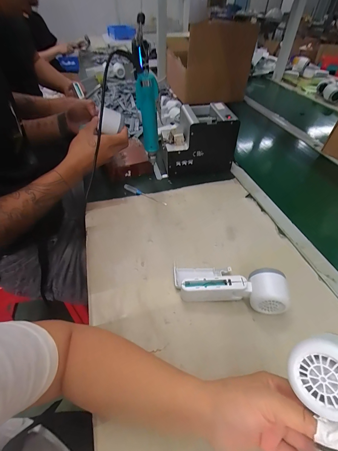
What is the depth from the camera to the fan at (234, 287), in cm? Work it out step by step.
Opposite edges: (175, 288), (288, 290)
True size across the line of sight ≈ 18.7 cm
Size in pixels = sqrt((288 - 175)^2 + (290 - 288)^2) = 113 px
Focal length ≈ 230 px
Distance from the camera = focal length * true size / size in pixels = 230 * 18.7 / 113 = 38.1 cm
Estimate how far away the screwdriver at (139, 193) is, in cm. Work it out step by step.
Opposite edges: (124, 185), (165, 206)
True size across the line of sight ≈ 11.7 cm
Size in pixels = sqrt((165 - 124)^2 + (206 - 185)^2) = 46 px
Distance from the camera = focal length * true size / size in pixels = 230 * 11.7 / 46 = 58.5 cm
